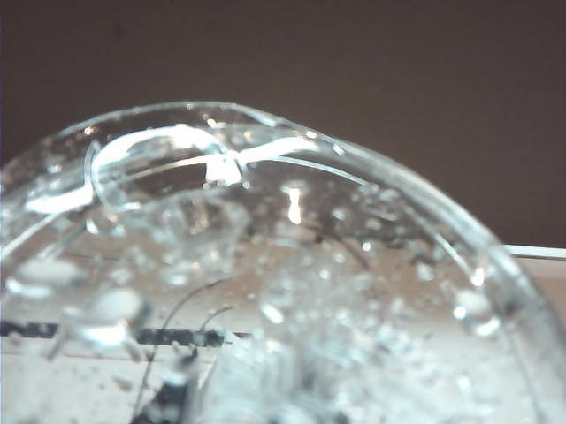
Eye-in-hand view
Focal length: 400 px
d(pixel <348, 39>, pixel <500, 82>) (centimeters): 13.1
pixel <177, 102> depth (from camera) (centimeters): 33.1
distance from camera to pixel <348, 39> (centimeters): 30.4
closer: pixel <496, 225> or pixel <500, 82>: pixel <500, 82>
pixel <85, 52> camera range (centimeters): 30.7
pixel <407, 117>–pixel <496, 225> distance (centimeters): 16.8
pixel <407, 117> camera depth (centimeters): 34.3
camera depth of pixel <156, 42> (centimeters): 30.3
